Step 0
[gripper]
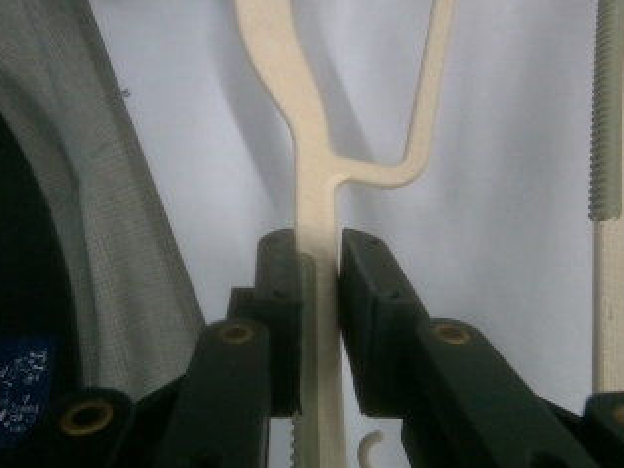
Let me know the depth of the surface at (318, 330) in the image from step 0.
Approx. 90 mm.
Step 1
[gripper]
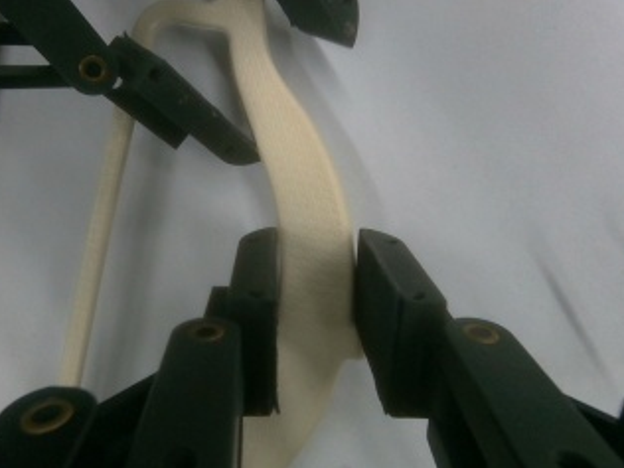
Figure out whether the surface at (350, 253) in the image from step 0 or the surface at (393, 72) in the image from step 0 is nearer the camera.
The surface at (350, 253) in the image from step 0.
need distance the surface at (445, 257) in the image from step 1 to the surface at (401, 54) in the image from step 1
Approx. 61 mm.
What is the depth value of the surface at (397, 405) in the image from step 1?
Approx. 75 mm.
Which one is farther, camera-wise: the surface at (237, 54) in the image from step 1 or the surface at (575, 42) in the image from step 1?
The surface at (575, 42) in the image from step 1.
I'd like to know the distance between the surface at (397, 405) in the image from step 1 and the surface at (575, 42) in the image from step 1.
Approx. 120 mm.
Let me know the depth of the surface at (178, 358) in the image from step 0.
Approx. 197 mm.
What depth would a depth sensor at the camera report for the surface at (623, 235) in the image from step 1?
Approx. 136 mm.
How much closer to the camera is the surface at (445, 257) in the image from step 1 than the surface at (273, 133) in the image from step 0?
24 mm.
